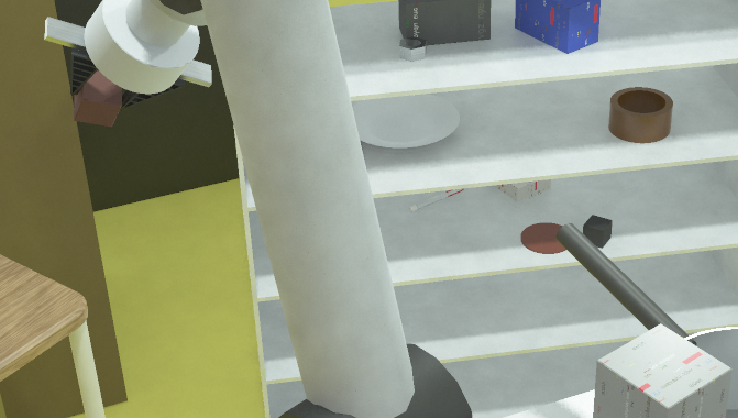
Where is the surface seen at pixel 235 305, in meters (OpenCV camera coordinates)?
(-0.264, 0.191, 2.633)

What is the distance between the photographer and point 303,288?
0.849 m

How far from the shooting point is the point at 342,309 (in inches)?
33.55

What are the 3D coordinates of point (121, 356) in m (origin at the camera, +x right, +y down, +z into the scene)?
(-0.468, 0.280, 2.511)

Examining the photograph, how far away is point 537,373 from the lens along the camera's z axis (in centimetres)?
241.2

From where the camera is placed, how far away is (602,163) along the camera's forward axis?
2047mm

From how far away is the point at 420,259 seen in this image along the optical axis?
2144 millimetres

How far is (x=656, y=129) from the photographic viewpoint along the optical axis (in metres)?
2.083

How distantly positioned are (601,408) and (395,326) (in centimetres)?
21.2

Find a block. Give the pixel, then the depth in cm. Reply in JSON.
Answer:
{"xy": [98, 101], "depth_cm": 101.3}

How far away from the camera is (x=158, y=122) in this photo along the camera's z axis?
288.4 cm

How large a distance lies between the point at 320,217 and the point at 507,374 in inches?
64.45

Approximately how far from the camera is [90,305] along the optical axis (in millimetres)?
2266
